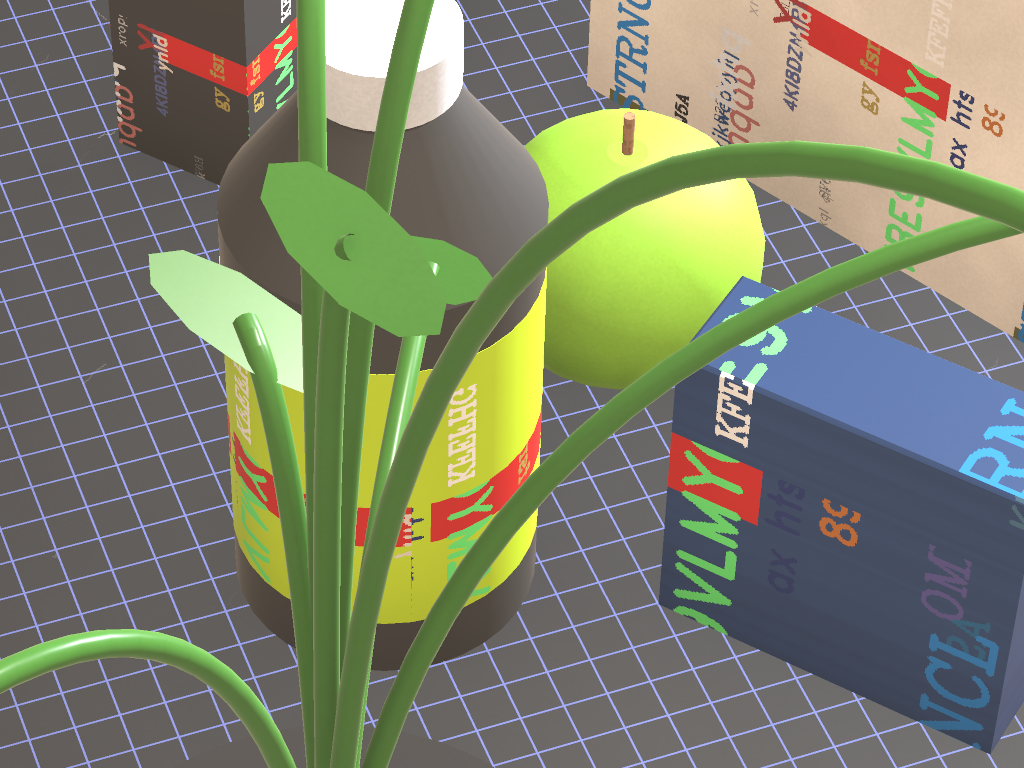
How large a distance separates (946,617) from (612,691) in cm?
7.3

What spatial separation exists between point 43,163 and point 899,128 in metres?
0.202

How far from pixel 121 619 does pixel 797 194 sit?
19.4 centimetres

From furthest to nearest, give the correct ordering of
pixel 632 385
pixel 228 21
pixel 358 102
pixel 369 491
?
pixel 228 21 → pixel 369 491 → pixel 358 102 → pixel 632 385

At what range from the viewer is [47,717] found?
0.723 metres

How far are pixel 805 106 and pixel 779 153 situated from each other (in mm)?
419

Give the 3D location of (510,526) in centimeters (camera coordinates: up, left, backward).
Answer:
(-2.1, 0.0, -52.0)

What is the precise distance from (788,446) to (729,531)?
33 mm

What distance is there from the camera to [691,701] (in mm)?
729

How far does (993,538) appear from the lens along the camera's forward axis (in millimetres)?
679

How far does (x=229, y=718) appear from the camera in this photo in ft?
2.375

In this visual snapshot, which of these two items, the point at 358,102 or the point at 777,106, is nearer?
the point at 358,102

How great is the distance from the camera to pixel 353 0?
2.149 ft

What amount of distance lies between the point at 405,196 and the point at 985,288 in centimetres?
19.2

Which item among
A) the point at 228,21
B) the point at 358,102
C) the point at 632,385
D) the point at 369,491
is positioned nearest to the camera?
the point at 632,385

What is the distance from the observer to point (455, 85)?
653mm

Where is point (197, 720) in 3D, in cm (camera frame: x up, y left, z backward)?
(-6.8, 6.4, -72.3)

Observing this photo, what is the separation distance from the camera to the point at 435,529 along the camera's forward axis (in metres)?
0.705

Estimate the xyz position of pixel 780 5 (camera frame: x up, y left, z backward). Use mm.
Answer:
(84, -60, -795)

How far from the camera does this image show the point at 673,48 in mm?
829

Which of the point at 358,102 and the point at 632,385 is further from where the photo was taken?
the point at 358,102

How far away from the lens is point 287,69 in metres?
0.820

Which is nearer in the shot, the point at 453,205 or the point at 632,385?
the point at 632,385
